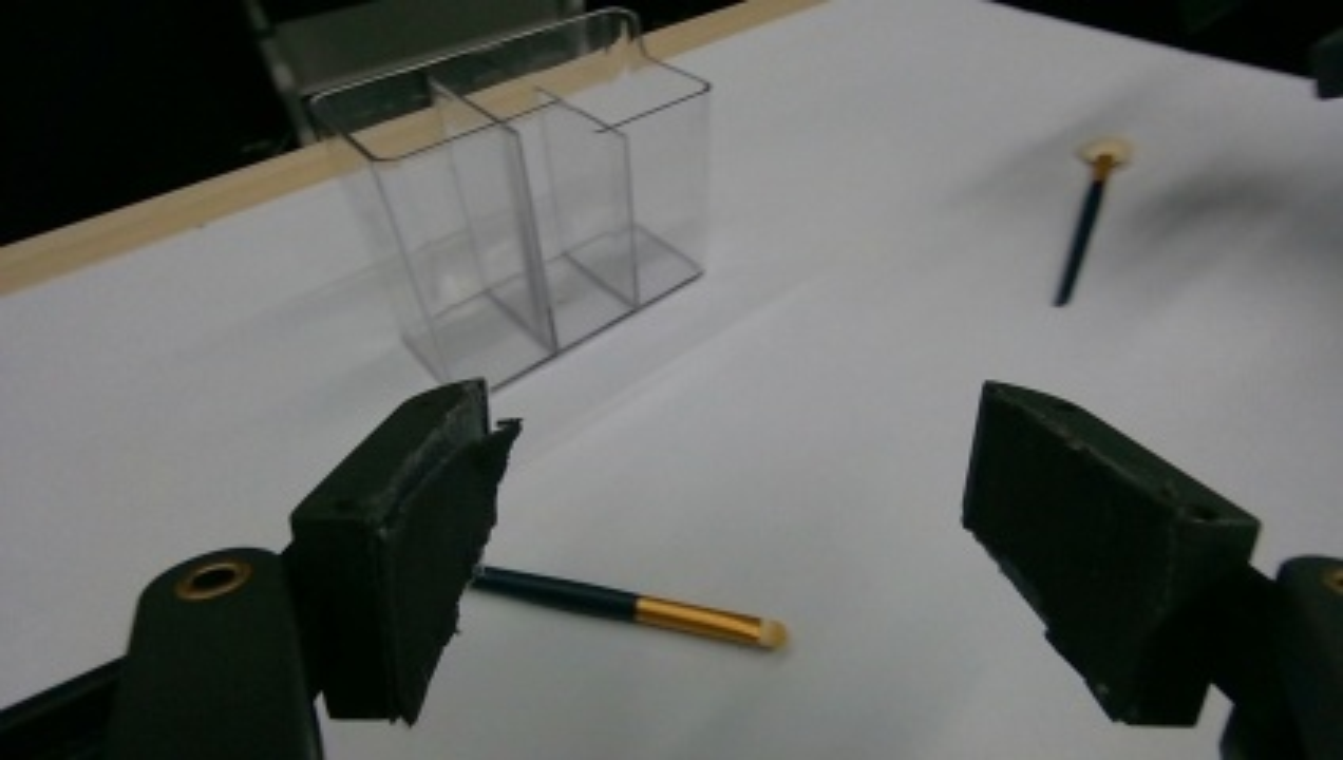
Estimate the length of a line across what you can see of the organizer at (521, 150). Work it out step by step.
Real size: about 11.3 cm
Edge pixels: (489, 47), (603, 328)
Apparent size = sqrt((603 - 489)^2 + (328 - 47)^2) = 303 px
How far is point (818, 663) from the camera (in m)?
0.188
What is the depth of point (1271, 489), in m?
0.227
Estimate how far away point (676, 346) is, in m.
0.281
